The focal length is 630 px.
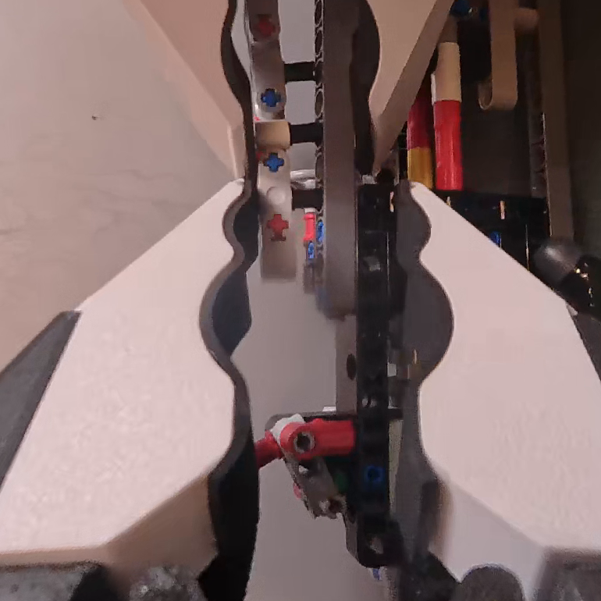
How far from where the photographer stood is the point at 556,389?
81 mm

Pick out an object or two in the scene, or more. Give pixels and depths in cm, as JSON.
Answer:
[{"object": "red connector", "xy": [316, 439], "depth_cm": 14.5}, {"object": "black beam", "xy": [373, 342], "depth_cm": 14.8}]

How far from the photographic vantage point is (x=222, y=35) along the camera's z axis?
0.399 ft

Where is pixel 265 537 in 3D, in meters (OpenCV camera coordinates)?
(-0.009, 0.069, 0.194)

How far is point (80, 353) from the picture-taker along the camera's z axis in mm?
89

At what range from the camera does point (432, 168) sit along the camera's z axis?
16.3cm

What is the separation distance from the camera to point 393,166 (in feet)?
0.527

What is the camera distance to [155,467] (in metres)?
0.074

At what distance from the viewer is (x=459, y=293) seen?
9.7 centimetres

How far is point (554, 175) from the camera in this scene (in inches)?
6.47

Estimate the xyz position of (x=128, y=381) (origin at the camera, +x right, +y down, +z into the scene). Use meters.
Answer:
(-0.022, 0.010, 0.084)
